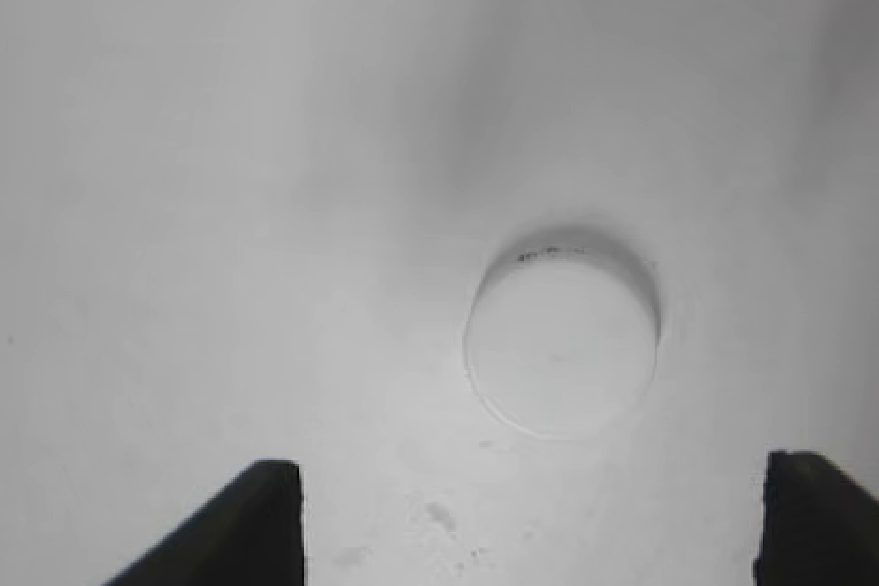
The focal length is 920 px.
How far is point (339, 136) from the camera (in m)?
0.187
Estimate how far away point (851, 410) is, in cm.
19.6
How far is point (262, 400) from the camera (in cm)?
20.7
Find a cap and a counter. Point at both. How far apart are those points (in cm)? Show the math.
Cap: at (562, 340), depth ≈ 19.6 cm
Counter: at (166, 143), depth ≈ 19.0 cm
Gap in the image plane ≈ 9.1 cm
Depth gap = 19.6 - 19.0 = 0.6 cm
Distance = √(gap in the image plane² + depth gap²) = √(9.1² + 0.6²) = 9.1 cm
